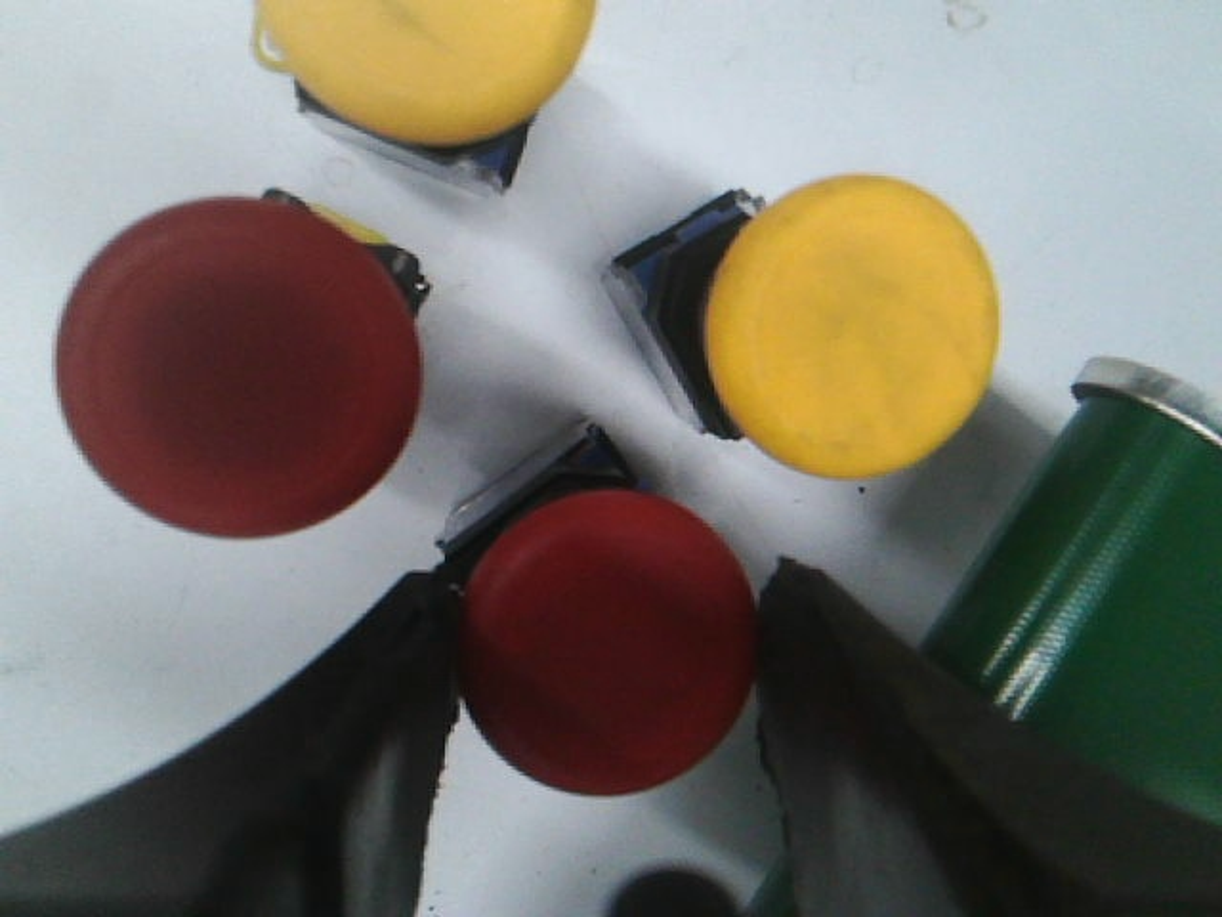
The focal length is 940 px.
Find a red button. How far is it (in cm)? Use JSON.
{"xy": [608, 637], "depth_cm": 11.3}
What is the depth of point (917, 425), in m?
0.121
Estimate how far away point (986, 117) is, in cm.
19.8
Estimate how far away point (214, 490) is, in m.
0.106
